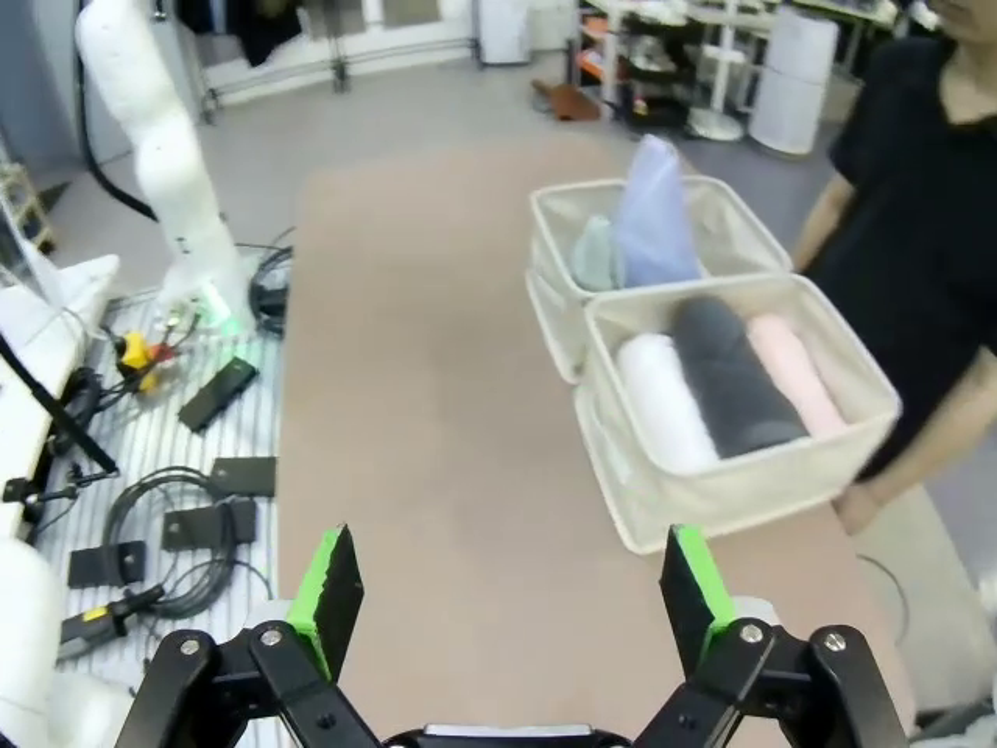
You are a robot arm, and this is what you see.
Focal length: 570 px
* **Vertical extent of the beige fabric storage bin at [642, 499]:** 14.4 cm
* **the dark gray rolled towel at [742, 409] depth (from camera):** 47.3 cm
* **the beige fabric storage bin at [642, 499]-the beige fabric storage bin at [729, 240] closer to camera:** the beige fabric storage bin at [642, 499]
